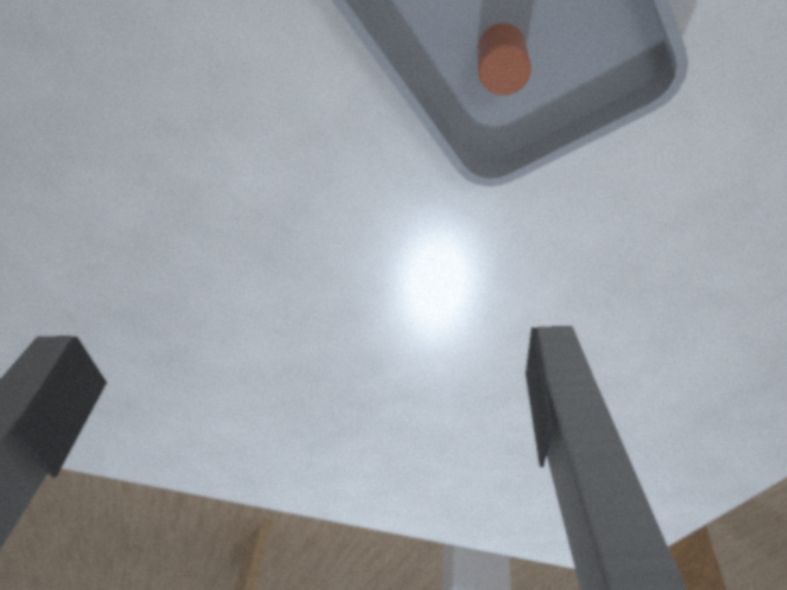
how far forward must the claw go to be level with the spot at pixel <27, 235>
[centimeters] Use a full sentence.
The axial distance from the jaws to the spot at pixel <27, 235> is 23.2 centimeters.

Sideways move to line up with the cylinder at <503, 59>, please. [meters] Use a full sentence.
Measured left/right from the fingertips, the cylinder at <503, 59> sits 0.065 meters right.

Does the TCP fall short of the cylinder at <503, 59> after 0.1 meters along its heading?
yes

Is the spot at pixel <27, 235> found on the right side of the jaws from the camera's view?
no

